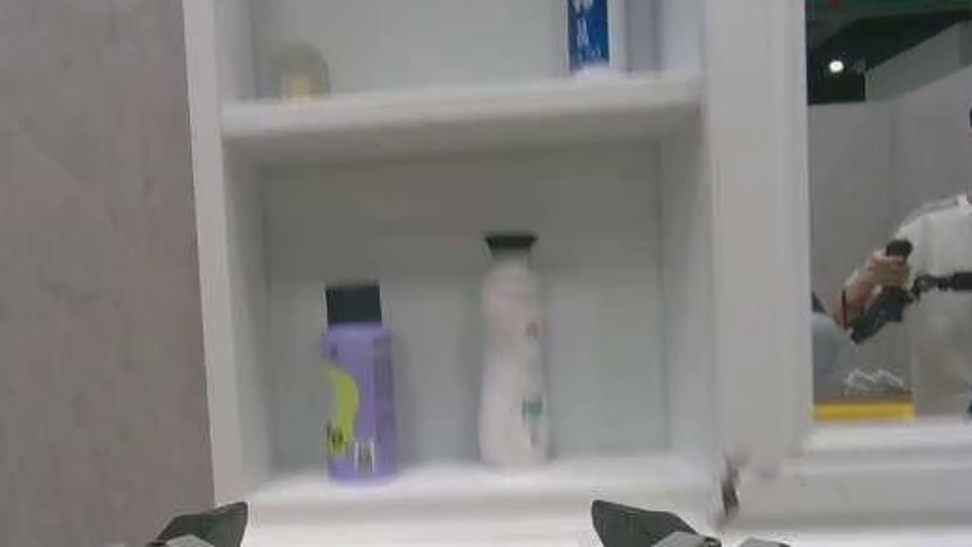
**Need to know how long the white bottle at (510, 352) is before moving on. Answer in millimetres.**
about 142 millimetres

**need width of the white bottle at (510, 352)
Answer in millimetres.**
about 37 millimetres

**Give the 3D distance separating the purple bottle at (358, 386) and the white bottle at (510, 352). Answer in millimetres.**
about 95 millimetres

